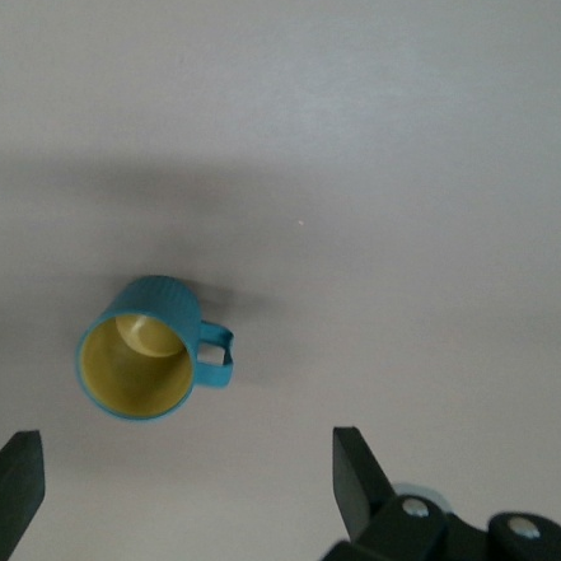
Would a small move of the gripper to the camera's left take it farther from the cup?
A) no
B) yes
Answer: A)
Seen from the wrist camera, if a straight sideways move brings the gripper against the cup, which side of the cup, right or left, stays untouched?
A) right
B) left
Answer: B)
